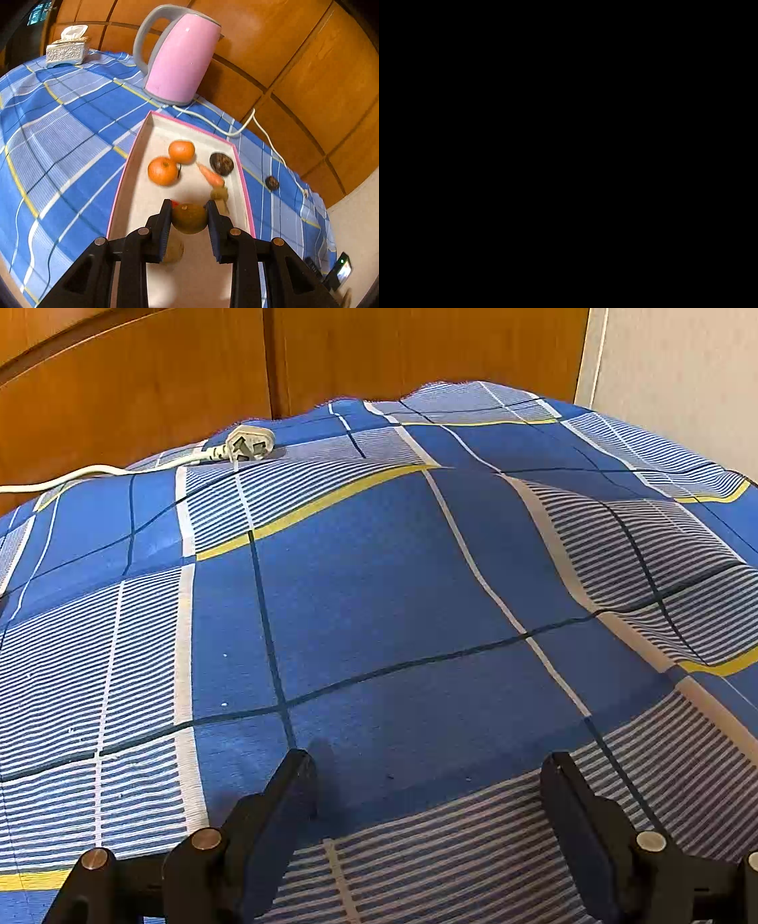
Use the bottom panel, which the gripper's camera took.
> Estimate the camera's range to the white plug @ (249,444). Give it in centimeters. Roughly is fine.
Somewhere near 28 centimeters.
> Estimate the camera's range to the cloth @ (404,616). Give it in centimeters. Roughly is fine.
Somewhere near 17 centimeters.
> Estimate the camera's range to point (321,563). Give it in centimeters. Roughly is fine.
Somewhere near 19 centimeters.
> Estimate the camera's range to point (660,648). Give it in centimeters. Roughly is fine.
Somewhere near 14 centimeters.
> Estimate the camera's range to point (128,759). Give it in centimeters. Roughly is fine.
Somewhere near 12 centimeters.
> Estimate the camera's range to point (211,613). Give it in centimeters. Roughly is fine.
Somewhere near 17 centimeters.
